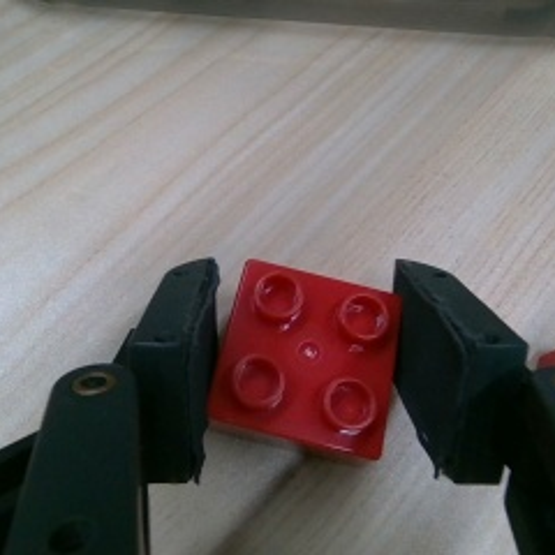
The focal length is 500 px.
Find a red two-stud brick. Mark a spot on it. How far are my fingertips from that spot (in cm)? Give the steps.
Where the fingertips would meet: pixel (306, 310), depth ≈ 11.4 cm
Red two-stud brick: pixel (301, 382), depth ≈ 8.6 cm
Ahead = object depth - fingertip depth = 8.6 - 11.4 = -2.8 cm
Right of the fingertips ≈ -0.3 cm
Down from the fingertips ≈ 1.1 cm
Total distance = √(ahead² + right² + down²) = √((-2.8)² + (-0.3)² + 1.1²) = 3.0 cm
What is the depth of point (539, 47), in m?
0.156
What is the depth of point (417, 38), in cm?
15.3
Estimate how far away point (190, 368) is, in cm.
7.2
